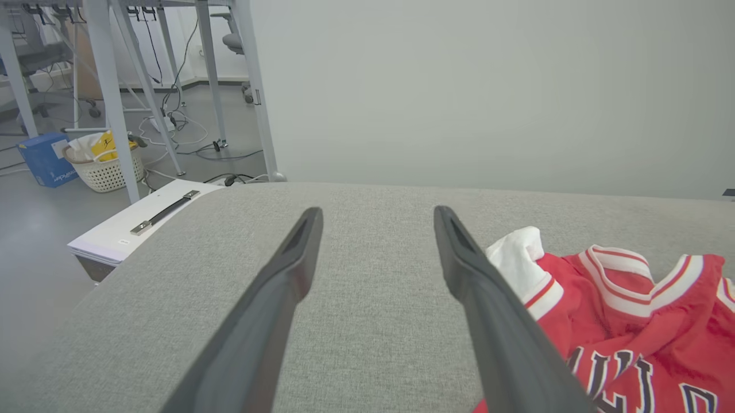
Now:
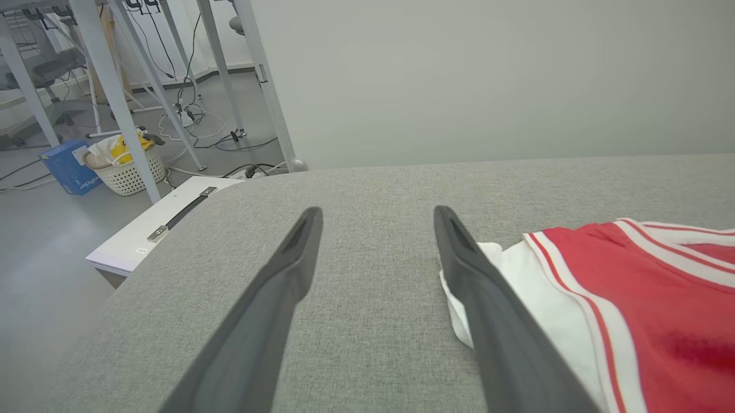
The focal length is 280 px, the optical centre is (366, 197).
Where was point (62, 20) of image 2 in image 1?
[55, 16]
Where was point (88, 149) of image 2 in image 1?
[69, 143]
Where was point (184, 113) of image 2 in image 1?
[167, 119]
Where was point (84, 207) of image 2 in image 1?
[56, 199]
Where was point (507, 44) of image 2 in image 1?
[458, 98]
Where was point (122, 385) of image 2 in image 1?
[141, 319]
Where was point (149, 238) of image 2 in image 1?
[132, 231]
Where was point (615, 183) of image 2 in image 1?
[516, 208]
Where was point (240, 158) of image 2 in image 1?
[220, 167]
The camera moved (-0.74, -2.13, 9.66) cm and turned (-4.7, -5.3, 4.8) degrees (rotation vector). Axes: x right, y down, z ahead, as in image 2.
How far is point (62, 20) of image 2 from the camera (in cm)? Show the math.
Same point in image 1: (55, 16)
Lens distortion: too large to triangulate
Depth by eye: about 156.1 cm
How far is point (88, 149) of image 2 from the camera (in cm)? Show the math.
Same point in image 1: (69, 143)
Lens distortion: too large to triangulate
Depth by eye: about 111.8 cm
